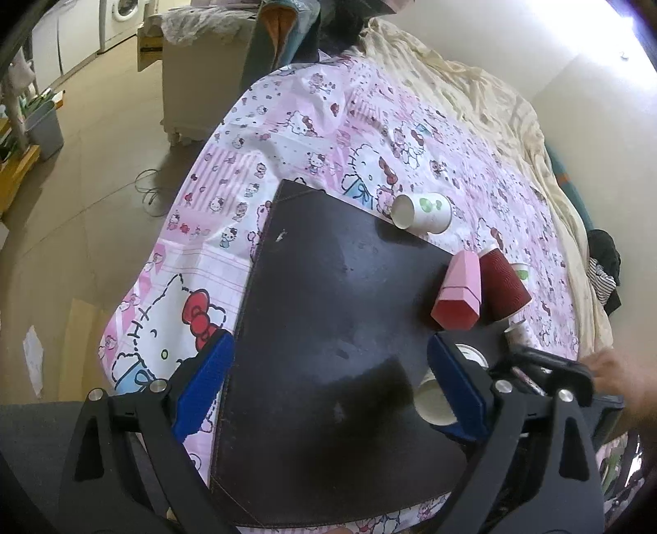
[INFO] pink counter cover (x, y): (312, 136)
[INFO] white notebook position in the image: Not visible.
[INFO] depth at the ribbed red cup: 14 inches.
